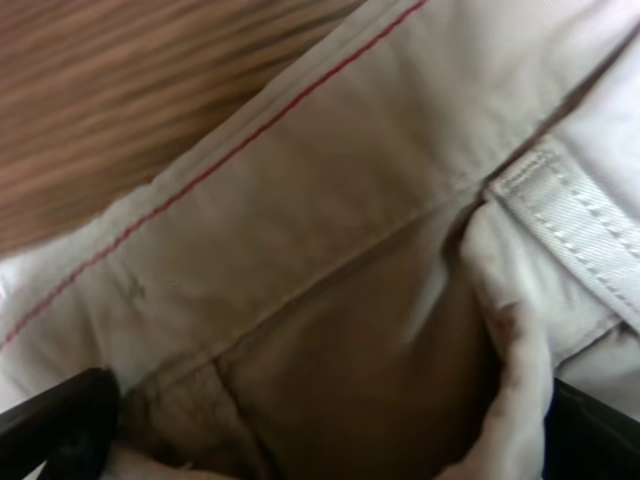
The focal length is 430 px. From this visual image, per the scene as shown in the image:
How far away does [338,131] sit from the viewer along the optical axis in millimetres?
91

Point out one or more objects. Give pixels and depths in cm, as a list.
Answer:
- waistband (296, 174): 9.3 cm

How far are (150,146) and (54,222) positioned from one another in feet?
0.111

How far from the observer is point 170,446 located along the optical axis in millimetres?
104

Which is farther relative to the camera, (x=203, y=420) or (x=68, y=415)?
(x=203, y=420)

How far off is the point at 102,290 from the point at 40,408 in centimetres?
3.7

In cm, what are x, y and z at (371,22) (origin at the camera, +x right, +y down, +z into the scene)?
(1.0, -4.3, 8.5)

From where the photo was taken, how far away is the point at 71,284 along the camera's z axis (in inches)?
4.26

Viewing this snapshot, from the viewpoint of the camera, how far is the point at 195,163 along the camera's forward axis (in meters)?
0.097

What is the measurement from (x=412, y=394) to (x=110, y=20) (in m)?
0.106

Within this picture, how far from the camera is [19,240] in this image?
11.2 centimetres

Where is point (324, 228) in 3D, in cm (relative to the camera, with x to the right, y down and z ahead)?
(0.1, -0.2, 9.3)

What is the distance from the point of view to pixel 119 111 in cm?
9.9

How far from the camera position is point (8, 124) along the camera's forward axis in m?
0.104

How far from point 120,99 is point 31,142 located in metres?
0.027

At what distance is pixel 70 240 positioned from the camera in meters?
0.108
